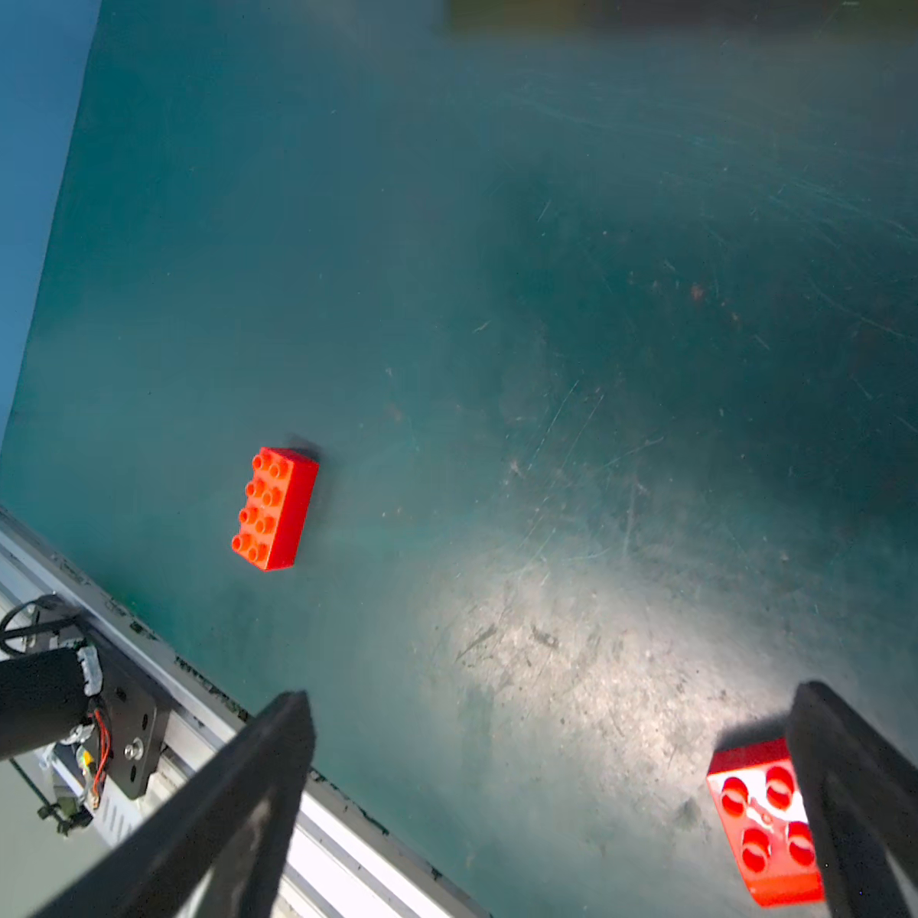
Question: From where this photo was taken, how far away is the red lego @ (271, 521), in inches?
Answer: 11.9 in

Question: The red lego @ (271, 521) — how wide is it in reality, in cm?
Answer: 3.6 cm

